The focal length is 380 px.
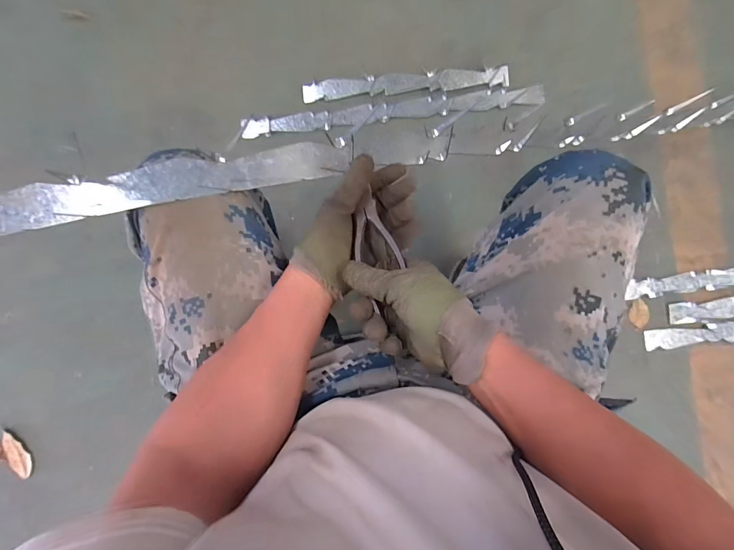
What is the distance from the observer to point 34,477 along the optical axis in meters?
0.818

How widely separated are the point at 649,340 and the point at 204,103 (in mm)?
1093

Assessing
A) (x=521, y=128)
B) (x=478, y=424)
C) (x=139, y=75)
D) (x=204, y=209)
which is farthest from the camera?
(x=139, y=75)

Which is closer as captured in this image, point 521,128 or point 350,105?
point 521,128

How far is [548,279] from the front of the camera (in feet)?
1.349

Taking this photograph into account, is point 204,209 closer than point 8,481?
Yes

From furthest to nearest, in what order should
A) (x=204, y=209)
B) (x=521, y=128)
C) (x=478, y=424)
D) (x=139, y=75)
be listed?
(x=139, y=75)
(x=521, y=128)
(x=204, y=209)
(x=478, y=424)

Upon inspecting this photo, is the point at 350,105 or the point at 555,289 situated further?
the point at 350,105

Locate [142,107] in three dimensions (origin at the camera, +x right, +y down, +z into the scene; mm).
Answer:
(-477, -356, 811)

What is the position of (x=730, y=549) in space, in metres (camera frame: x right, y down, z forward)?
(0.218, 0.165, 0.229)

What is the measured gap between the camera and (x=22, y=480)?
802 mm

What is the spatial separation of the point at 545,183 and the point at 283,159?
30.3cm

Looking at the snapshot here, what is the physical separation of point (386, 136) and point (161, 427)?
0.703 metres

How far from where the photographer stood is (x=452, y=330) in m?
0.333

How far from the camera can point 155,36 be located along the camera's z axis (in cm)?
80.3

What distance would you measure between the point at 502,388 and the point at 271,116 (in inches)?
29.63

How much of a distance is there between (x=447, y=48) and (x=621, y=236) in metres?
0.625

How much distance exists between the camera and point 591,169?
421 mm

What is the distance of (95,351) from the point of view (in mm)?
865

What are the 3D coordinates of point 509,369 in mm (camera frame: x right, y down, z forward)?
(119, 78, 317)

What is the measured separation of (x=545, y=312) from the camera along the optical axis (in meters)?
0.411

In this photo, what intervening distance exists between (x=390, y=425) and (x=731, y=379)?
3.088 ft

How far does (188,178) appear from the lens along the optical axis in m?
0.391
